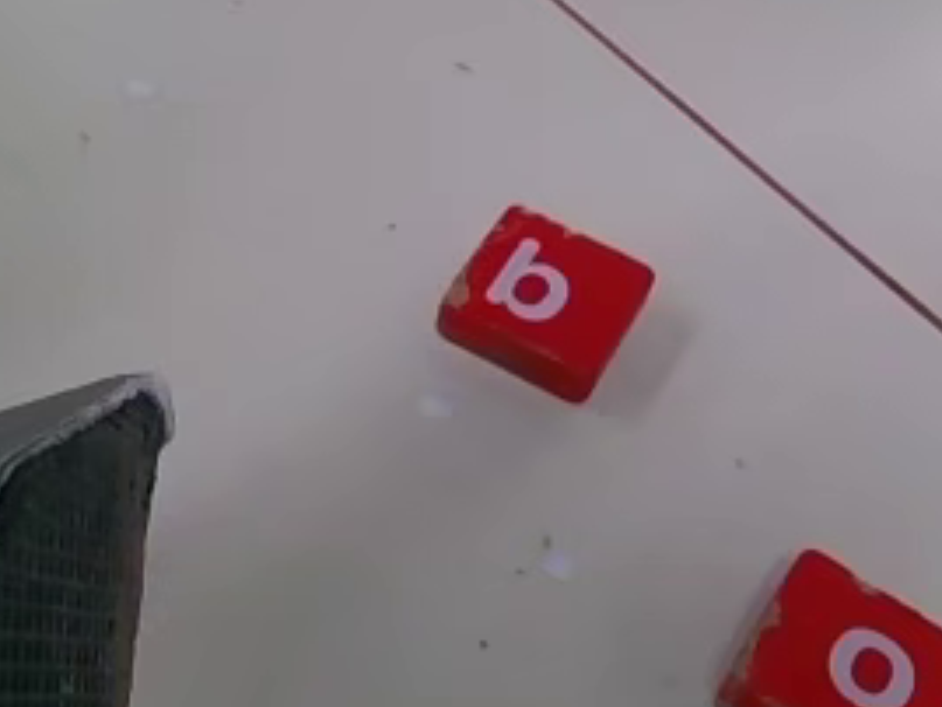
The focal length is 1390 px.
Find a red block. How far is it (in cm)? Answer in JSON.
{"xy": [544, 299], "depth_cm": 24.4}
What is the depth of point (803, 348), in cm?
26.7
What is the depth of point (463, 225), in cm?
27.1
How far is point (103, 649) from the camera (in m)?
0.087
